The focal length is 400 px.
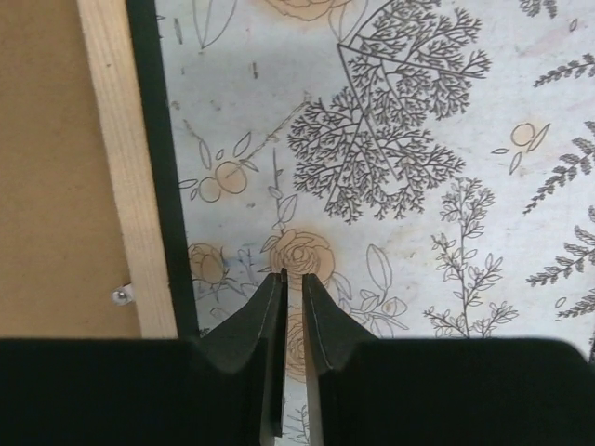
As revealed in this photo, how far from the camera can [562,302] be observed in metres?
0.15

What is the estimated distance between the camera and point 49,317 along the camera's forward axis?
171 mm

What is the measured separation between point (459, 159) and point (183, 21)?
10.4 cm

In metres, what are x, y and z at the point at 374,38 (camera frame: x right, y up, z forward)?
(0.024, 0.059, 0.127)

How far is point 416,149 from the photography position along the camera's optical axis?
0.451ft

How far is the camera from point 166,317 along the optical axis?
152 mm

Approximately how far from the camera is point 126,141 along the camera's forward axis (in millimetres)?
129

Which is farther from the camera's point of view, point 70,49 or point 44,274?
point 44,274

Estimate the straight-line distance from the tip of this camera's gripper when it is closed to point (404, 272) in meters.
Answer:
0.04

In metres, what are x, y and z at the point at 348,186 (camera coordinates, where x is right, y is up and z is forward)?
(0.018, 0.013, 0.145)

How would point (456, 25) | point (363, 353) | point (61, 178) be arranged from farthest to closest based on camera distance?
point (61, 178)
point (456, 25)
point (363, 353)

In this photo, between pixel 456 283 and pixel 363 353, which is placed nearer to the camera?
pixel 363 353

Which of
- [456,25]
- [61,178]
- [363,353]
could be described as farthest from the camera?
[61,178]

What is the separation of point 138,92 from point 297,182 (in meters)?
0.06

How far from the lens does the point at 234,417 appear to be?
52mm

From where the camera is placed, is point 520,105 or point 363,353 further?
point 520,105

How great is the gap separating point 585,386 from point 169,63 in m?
0.14

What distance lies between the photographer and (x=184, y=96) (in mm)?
141

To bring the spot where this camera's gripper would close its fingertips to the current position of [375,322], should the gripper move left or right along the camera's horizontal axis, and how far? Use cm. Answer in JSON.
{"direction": "right", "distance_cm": 3.3}

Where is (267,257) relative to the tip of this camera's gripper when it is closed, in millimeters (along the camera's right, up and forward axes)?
(-11, 6, 11)

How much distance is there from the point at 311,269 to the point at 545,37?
11.0cm

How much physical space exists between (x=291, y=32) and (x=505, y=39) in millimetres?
67

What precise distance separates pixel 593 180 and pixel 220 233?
0.441ft

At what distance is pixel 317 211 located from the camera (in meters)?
0.15

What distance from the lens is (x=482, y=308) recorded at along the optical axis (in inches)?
6.13

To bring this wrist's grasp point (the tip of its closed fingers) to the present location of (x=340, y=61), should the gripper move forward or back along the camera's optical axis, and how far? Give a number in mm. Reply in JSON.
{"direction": "back", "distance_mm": 18}

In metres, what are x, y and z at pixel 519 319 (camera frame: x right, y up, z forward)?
(0.087, -0.038, 0.155)
